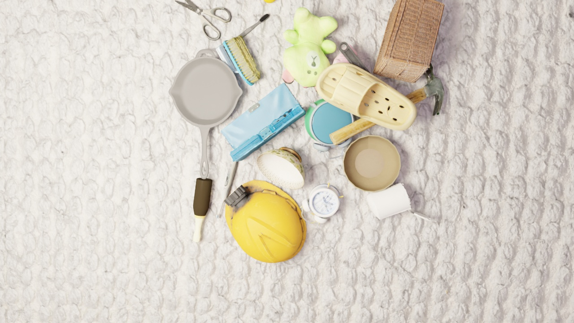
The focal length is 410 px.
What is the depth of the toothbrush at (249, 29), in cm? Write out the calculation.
Edges: (232, 40), (268, 14)
Real size parallel to the image plane: about 12.3 cm
Apparent size = sqrt((268 - 232)^2 + (40 - 14)^2) = 44 px
Depth = focal length * real size / apparent size = 410 * 12.3 / 44 = 114.6 cm
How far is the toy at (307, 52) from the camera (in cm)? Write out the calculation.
Edges: (305, 8), (305, 87)
Real size parallel to the image plane: about 20.9 cm
Apparent size = 87 - 8 = 79 px
Depth = focal length * real size / apparent size = 410 * 20.9 / 79 = 108.5 cm
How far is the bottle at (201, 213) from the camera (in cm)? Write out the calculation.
Edges: (204, 178), (196, 242)
Real size parallel to the image plane: about 18.2 cm
Apparent size = sqrt((204 - 196)^2 + (242 - 178)^2) = 64 px
Depth = focal length * real size / apparent size = 410 * 18.2 / 64 = 116.6 cm
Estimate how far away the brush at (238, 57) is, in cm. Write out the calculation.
Edges: (228, 40), (251, 85)
Real size parallel to the image plane: about 13.8 cm
Apparent size = sqrt((251 - 228)^2 + (85 - 40)^2) = 51 px
Depth = focal length * real size / apparent size = 410 * 13.8 / 51 = 110.9 cm
